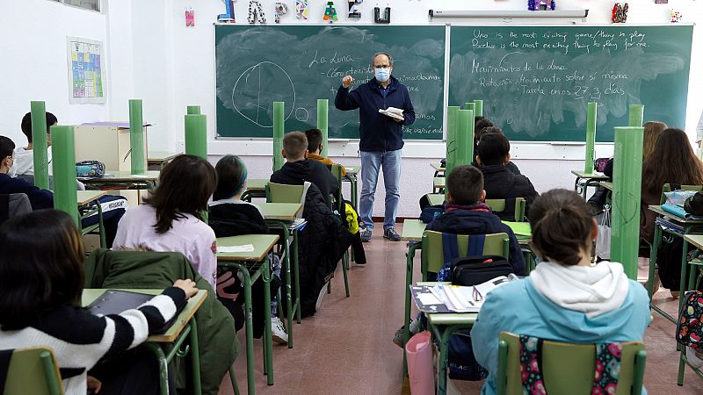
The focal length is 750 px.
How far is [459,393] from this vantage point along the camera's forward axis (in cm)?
256

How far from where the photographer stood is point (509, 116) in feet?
23.8

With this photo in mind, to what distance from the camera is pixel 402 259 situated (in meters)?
5.89

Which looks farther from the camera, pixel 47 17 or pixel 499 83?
pixel 499 83

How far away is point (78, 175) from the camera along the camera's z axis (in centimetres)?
514

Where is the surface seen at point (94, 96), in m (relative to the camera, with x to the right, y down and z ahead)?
(-2.22, -0.87, 6.48)

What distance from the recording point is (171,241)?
2.70m

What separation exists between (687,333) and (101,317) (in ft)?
7.53

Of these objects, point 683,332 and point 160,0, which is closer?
point 683,332

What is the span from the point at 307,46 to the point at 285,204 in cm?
344

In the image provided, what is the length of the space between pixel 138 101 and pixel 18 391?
3432 millimetres

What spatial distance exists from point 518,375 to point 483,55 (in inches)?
222

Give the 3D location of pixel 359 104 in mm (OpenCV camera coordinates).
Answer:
(71, -794, 6414)

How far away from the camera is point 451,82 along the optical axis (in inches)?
285

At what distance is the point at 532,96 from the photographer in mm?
7215

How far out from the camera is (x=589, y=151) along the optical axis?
5688 millimetres

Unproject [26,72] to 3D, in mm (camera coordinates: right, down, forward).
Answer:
(-2342, -903, 5402)

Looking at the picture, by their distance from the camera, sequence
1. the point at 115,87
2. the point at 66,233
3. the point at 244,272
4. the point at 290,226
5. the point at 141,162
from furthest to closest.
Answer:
the point at 115,87 > the point at 141,162 > the point at 290,226 > the point at 244,272 > the point at 66,233

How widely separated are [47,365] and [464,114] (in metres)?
2.24

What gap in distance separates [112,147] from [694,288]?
432cm

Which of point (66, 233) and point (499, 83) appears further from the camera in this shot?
point (499, 83)

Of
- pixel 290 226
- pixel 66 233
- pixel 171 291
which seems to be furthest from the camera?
pixel 290 226

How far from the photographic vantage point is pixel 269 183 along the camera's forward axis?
4.59 m
